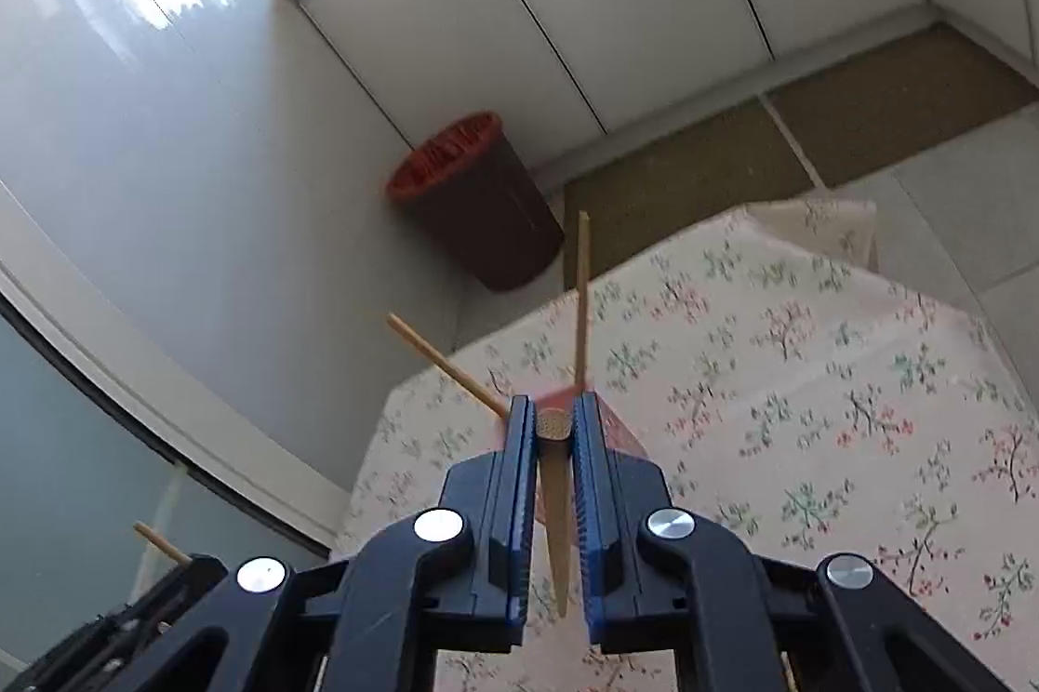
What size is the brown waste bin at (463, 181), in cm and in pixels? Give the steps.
Real span: about 36.3 cm
Opposite edges: (431, 138), (526, 281)
Apparent span = sqrt((526 - 431)^2 + (281 - 138)^2) = 172 px
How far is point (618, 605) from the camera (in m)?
0.069
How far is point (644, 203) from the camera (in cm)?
112.0
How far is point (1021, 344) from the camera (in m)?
0.514
